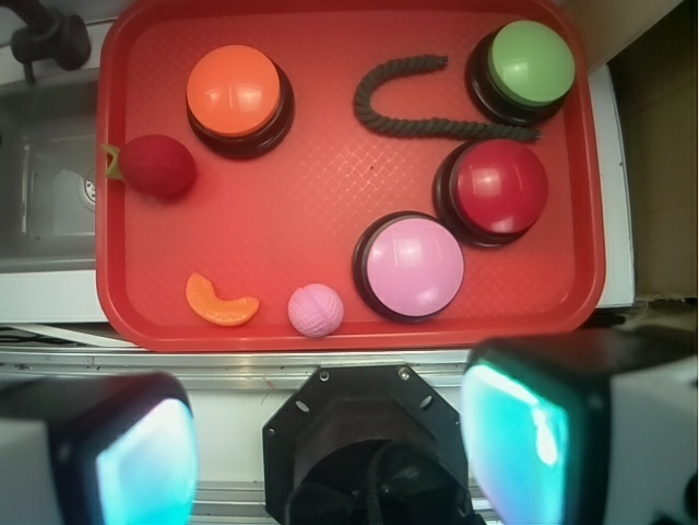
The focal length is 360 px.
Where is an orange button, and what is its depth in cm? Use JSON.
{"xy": [234, 88], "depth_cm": 25.9}
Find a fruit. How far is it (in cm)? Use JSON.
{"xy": [222, 312], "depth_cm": 28.3}
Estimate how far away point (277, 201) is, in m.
0.294
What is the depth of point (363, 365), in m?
0.283
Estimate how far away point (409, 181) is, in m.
0.296
